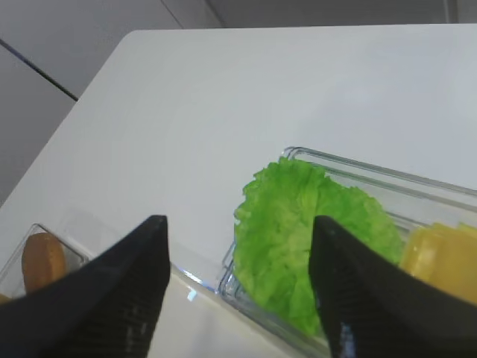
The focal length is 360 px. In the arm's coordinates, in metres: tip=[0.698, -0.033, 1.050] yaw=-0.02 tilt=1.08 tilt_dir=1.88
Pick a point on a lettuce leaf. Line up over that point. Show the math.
Lettuce leaf: pixel (292, 192)
Going straight down, the gripper lands at: (387, 340)
Gap right in the picture ≈ -0.034 m
Gap up in the picture ≈ 0.101 m
Picture right, in the arm's axes = (cos(yaw), sin(yaw)) = (cos(-0.02), sin(-0.02)) = (1.000, -0.020)
Picture up, in the arm's axes = (-sin(yaw), cos(yaw)) = (0.020, 1.000)
Move = gap right × picture right + gap up × picture up = -0.034 × (1.000, -0.020) + 0.101 × (0.020, 1.000) = (-0.032, 0.102) m
Goal = tip + move = (0.698, -0.033) + (-0.032, 0.102) = (0.666, 0.069) m
Distance to move = √((-0.032)² + 0.102²) = 0.107 m
Already lined up (within 0.02 m)? 0.107 ≥ 0.02, so no
